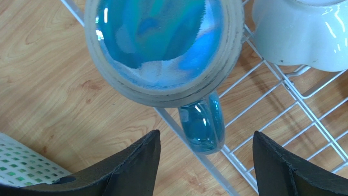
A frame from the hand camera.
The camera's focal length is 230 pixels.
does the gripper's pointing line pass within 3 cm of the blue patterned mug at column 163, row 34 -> no
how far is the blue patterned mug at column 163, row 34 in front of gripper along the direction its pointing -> 2.1 cm
